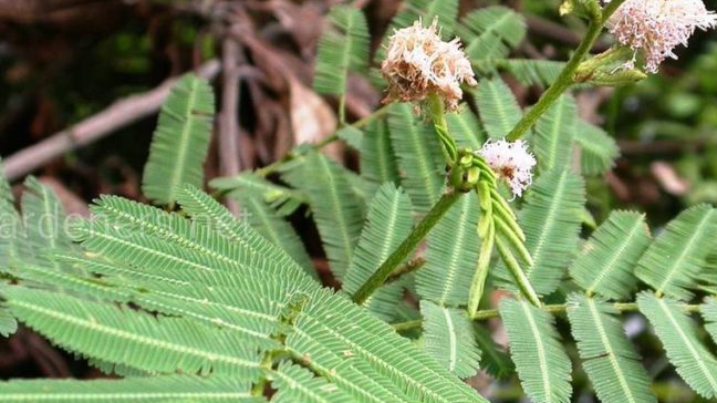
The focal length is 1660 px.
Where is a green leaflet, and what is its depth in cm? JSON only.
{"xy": [105, 395], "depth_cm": 22.9}
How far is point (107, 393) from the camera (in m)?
0.229
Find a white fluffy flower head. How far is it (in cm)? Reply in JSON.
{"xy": [663, 19], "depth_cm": 28.5}
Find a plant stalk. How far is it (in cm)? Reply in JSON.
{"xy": [407, 247], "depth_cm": 28.1}
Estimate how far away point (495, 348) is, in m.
0.309
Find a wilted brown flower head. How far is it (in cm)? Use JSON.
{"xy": [425, 66], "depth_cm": 28.0}
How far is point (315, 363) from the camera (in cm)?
24.9
